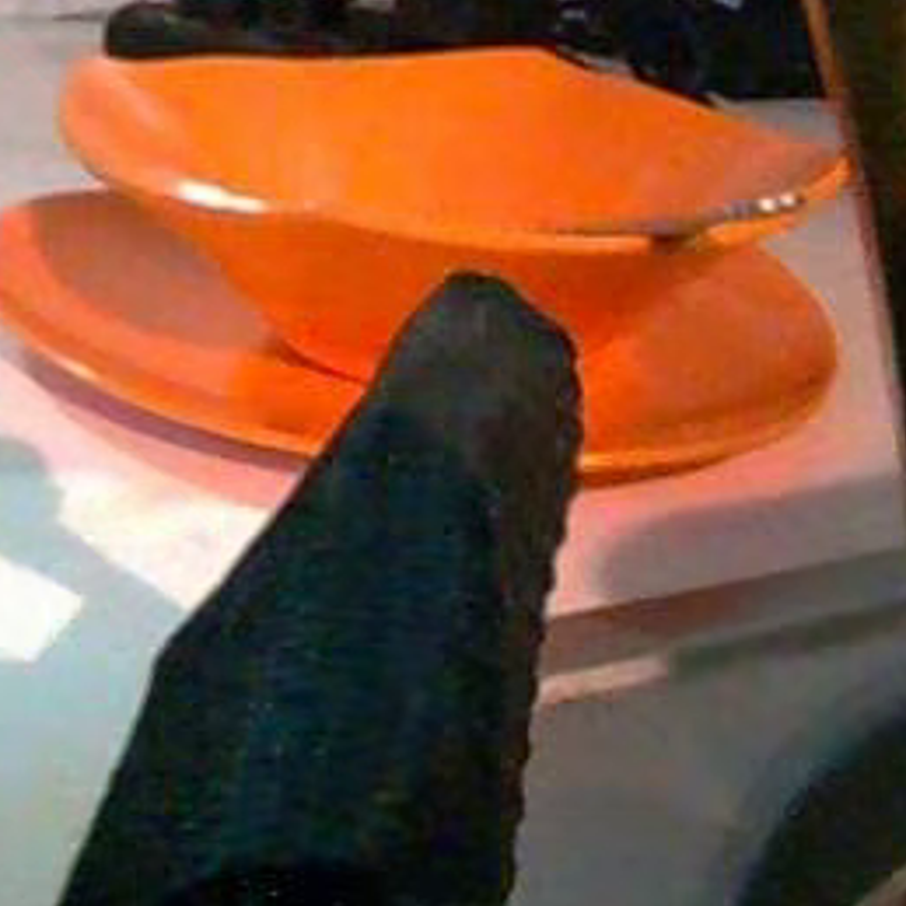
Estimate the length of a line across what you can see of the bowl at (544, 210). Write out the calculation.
Actual size ≈ 14.3 cm
Opposite edges: (157, 218), (814, 206)
Size in the image = √((814 - 157)² + (218 - 206)²) = 657 px
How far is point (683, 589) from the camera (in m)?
0.27
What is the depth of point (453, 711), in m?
0.06
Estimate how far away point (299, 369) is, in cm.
34.2
